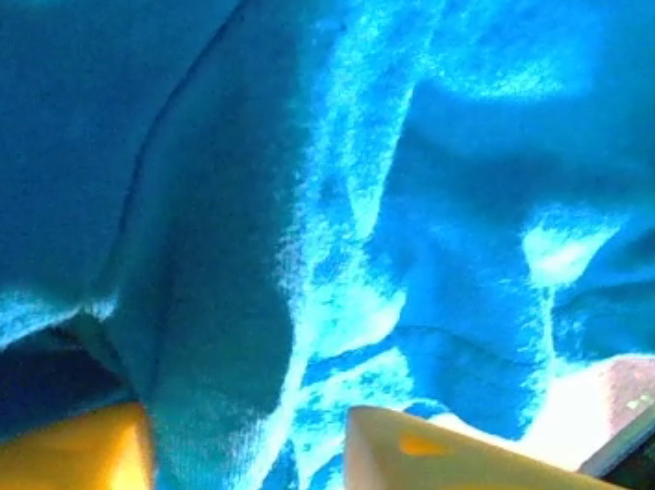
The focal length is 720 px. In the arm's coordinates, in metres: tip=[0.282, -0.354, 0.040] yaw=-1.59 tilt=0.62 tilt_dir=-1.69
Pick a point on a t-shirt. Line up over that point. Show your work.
T-shirt: at (385, 106)
Where the gripper would land: (246, 442)
Error right in the image ≈ 0.027 m
Error up in the image ≈ 0.038 m
Image right, in the arm's axes = (cos(yaw), sin(yaw)) = (cos(-1.59), sin(-1.59)) = (-0.019, -1.000)
Image up, in the arm's axes = (-sin(yaw), cos(yaw)) = (1.000, -0.019)
Move = error right · image right + error up · image up = 0.027 · (-0.019, -1.000) + 0.038 · (1.000, -0.019) = (0.037, -0.028) m
Target = tip + move = (0.282, -0.354) + (0.037, -0.028) = (0.319, -0.382) m
Distance to move = √(0.037² + (-0.028)²) = 0.046 m
Lined up to begin with (within 0.02 m)? 0.046 ≥ 0.02, so no
